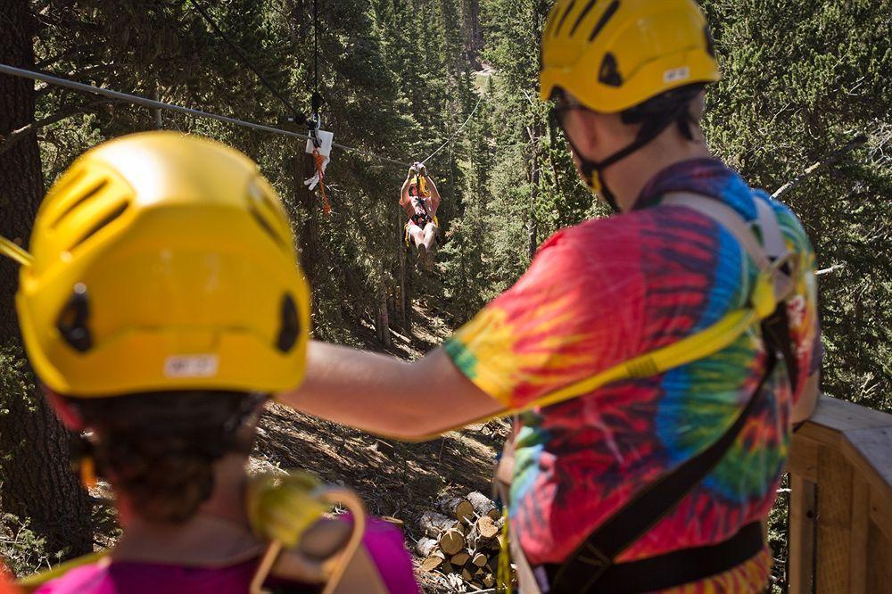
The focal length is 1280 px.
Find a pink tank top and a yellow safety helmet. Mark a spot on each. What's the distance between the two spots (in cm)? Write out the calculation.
Pink tank top: pixel (230, 575), depth ≈ 114.0 cm
Yellow safety helmet: pixel (163, 274), depth ≈ 112.9 cm
Difference in the image plane ≈ 27.3 cm
Depth difference = 114.0 − 112.9 = 1.1 cm
Distance = √(difference in the image plane² + depth difference²) = √(27.3² + 1.1²) = 27.3 cm
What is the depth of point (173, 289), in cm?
113.0
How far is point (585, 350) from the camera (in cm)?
120.1
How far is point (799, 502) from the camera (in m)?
1.53
